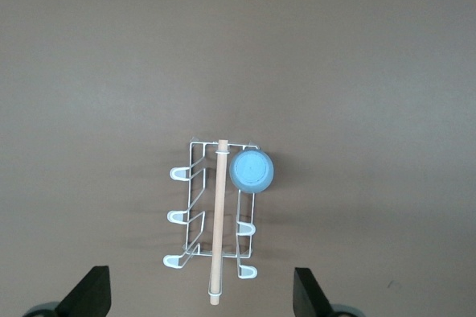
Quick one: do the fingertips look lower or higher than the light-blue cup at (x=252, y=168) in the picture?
lower
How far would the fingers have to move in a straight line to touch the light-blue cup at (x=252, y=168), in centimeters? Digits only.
32.6
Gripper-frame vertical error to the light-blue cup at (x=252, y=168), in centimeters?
up by 3.4
